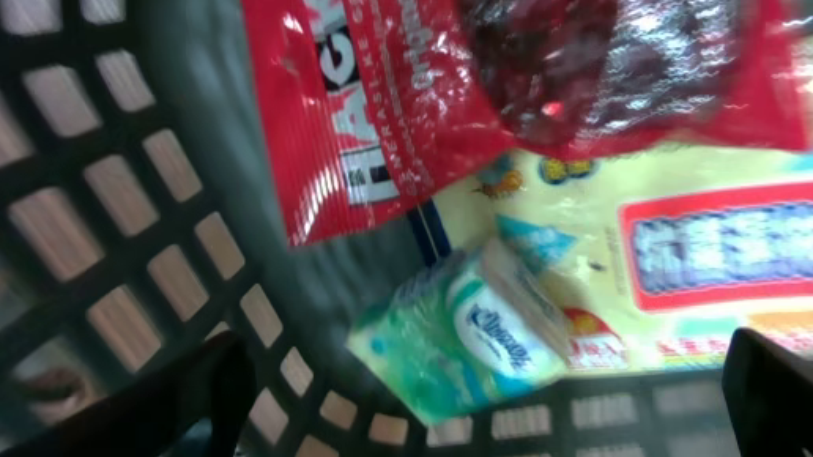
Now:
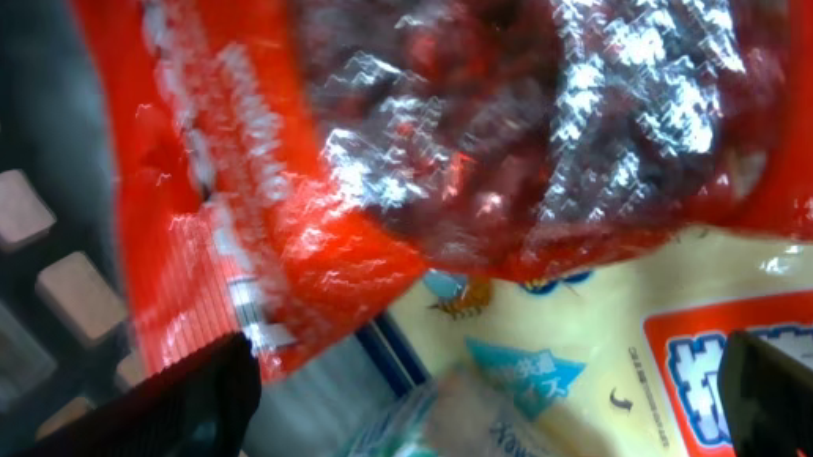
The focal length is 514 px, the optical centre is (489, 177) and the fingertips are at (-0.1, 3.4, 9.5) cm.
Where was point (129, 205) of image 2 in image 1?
[264, 88]
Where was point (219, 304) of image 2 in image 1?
[333, 168]
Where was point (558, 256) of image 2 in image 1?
[595, 144]
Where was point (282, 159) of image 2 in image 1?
[429, 61]
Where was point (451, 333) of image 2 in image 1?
[485, 211]
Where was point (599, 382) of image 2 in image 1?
[583, 250]
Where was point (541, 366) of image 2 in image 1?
[545, 237]
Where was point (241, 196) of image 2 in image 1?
[383, 84]
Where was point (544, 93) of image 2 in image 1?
[600, 44]
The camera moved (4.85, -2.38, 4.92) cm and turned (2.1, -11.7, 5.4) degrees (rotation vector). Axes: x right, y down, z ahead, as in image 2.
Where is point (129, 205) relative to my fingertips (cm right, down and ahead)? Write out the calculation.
In image 1: (264, 88)
Lens distortion: small
Corrected for the turn = (264, 88) rotated by (-2.1, 11.7, -5.4) degrees = (375, 128)
Disparity in x = 375 - 129 = 246 px
Pixels from centre = 375 - 489 = -114 px
Depth = (focal length * move right - pixels from centre * move ahead) / disparity = (514 * 4.85 - (-114) * 4.92) / 246 = (2492.9 - (-560.88)) / 246 = 3053.78 / 246 = 12.4 cm
Right of the camera = (x - centre x) * depth / focal length = (129 - 489) * 12.4 / 514 = -8.7 cm
Down from the camera = (y - centre y) * depth / focal length = (205 - 177) * 12.4 / 514 = 0.7 cm
From the fingertips = (right, down, depth) - fingertips = (-8.7, 0.7, 12.4) - (-0.1, 3.4, 9.5) = (-8.6, -2.7, 2.9) cm
Would the fingertips close on that exact spot? no
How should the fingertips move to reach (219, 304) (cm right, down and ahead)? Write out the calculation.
In image 1: (333, 168)
Lens distortion: small
Corrected for the turn = (333, 168) rotated by (-2.1, 11.7, -5.4) degrees = (443, 196)
Disparity in x = 443 - 219 = 224 px
Pixels from centre = 443 - 489 = -46 px
Depth = (focal length * move right - pixels from centre * move ahead) / disparity = (514 * 4.85 - (-46) * 4.92) / 224 = (2492.9 - (-226.32)) / 224 = 2719.22 / 224 = 12.1 cm
Right of the camera = (x - centre x) * depth / focal length = (219 - 489) * 12.1 / 514 = -6.4 cm
Down from the camera = (y - centre y) * depth / focal length = (304 - 177) * 12.1 / 514 = 3.0 cm
From the fingertips = (right, down, depth) - fingertips = (-6.4, 3.0, 12.1) - (-0.1, 3.4, 9.5) = (-6.3, -0.4, 2.6) cm
Would the fingertips close on that exact spot? no
